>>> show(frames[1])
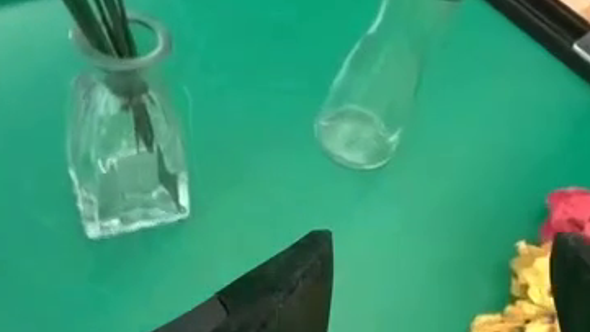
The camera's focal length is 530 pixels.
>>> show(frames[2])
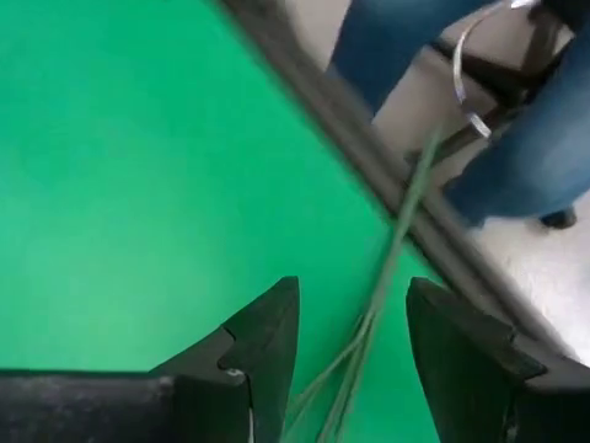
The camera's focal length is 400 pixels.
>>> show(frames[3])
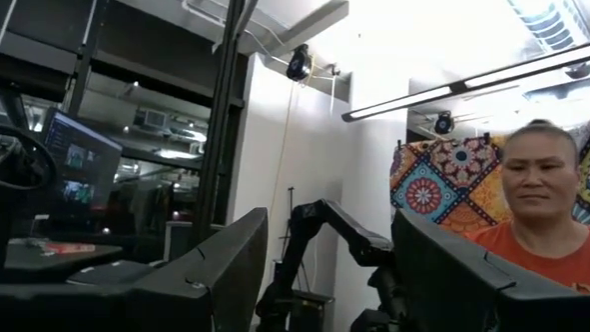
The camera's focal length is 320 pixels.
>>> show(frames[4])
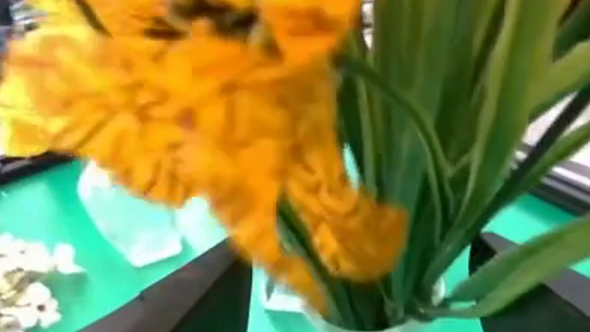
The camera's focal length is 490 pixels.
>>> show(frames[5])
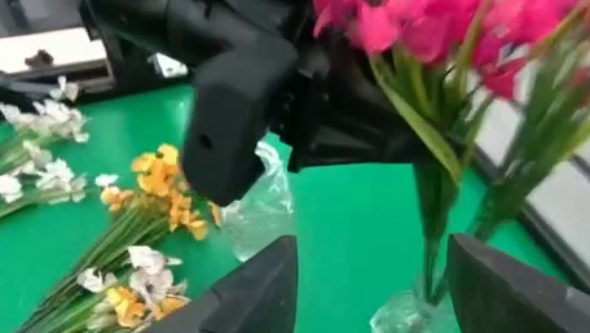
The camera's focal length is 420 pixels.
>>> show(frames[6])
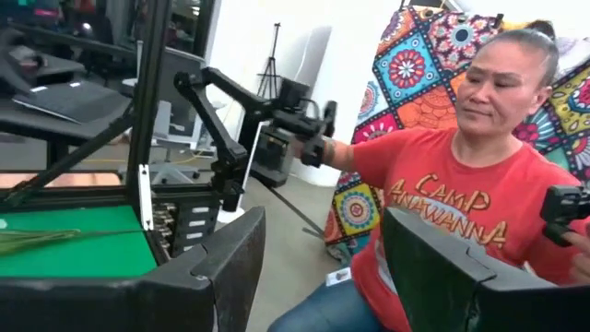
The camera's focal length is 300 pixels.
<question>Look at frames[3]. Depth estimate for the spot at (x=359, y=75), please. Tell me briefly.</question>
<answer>Maybe 3.645 m.</answer>
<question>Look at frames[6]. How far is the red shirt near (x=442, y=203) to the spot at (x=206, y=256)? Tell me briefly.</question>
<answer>Straight line: 0.687 m.</answer>
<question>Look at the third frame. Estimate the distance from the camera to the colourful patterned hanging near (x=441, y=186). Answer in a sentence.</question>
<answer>It's about 1.947 m away.</answer>
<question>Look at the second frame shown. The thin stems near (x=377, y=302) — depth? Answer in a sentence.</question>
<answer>Its depth is about 0.163 m.</answer>
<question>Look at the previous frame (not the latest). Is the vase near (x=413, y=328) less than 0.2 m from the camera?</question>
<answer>No.</answer>
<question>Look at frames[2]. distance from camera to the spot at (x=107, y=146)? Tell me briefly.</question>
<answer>Around 0.181 m.</answer>
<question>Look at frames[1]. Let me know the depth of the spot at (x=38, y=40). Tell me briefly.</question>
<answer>Roughly 0.367 m from the viewpoint.</answer>
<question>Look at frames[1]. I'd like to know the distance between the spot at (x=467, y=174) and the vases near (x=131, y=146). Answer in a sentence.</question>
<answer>The distance is about 0.241 m.</answer>
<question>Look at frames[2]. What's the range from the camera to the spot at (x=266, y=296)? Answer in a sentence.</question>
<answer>I'd estimate 0.091 m.</answer>
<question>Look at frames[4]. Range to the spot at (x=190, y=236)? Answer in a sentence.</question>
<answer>Its depth is about 0.452 m.</answer>
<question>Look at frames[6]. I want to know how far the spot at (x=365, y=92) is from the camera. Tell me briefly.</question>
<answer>Estimated at 1.985 m.</answer>
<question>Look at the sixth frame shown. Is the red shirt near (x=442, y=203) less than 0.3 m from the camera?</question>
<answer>No.</answer>
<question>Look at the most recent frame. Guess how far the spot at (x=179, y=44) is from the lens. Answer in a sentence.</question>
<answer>The depth is 3.451 m.</answer>
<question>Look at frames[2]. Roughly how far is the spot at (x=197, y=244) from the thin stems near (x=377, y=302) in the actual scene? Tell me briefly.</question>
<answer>roughly 0.079 m</answer>
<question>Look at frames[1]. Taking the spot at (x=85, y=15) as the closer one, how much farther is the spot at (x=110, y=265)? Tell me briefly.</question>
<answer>Estimated 0.077 m.</answer>
